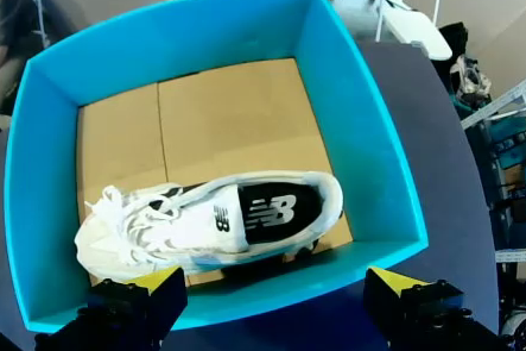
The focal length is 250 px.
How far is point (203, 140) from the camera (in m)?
0.310
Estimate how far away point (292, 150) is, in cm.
32.4
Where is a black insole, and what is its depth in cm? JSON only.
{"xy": [278, 208], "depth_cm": 25.8}
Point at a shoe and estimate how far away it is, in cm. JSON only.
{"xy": [249, 217], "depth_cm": 25.5}
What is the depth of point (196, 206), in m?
0.196
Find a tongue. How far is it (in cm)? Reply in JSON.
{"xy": [209, 225], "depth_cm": 19.0}
